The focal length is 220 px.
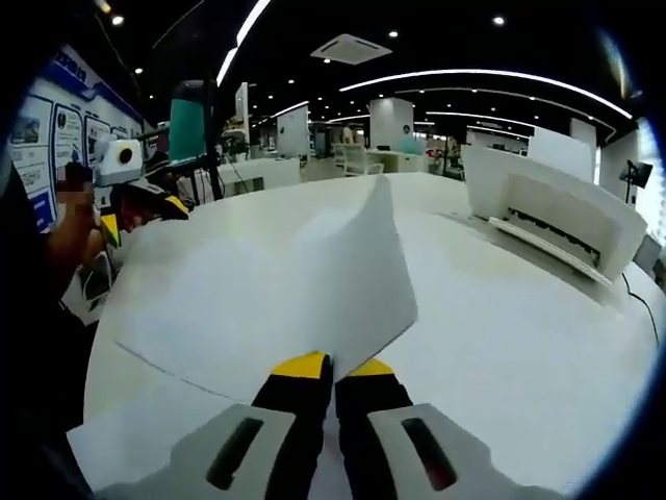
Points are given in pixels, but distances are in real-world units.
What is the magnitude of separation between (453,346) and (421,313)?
0.041 m

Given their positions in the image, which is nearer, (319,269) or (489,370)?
(489,370)

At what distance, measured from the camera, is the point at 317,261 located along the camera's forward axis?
242 millimetres

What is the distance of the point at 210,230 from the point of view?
34.4cm

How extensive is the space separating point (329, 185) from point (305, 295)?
50.8cm

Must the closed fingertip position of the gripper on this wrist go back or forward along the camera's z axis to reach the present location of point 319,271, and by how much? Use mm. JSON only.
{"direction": "forward", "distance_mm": 97}

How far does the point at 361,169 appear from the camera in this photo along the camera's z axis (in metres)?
3.277

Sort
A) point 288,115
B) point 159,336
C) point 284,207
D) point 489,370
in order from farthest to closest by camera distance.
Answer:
point 288,115
point 284,207
point 159,336
point 489,370

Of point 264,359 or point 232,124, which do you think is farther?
point 232,124

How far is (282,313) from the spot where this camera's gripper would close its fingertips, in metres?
0.066

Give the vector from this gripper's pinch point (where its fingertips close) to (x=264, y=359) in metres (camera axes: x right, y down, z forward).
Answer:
(-0.055, 0.016, 0.001)

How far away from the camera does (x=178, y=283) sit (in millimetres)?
203

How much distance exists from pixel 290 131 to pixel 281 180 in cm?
98.4

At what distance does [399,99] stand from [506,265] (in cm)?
551.4

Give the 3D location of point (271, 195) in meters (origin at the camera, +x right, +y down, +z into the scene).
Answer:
(-0.162, -0.155, 0.560)

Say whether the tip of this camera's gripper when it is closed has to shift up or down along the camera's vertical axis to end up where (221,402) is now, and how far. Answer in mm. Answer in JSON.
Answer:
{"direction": "down", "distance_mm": 34}

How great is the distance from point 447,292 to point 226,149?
11.447ft

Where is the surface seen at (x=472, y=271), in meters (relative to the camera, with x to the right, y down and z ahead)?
(0.162, 0.021, 0.213)

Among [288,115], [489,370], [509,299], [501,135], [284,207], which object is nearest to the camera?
[489,370]

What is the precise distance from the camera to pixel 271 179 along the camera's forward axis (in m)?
1.934

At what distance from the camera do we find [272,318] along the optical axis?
165 millimetres

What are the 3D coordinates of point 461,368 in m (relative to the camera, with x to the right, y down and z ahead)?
(0.086, 0.077, 0.112)

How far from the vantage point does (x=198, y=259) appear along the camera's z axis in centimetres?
25.2

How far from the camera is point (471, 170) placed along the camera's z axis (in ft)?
1.103

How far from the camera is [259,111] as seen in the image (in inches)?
180.43

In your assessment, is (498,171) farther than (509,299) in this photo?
Yes

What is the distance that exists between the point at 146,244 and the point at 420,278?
0.463m
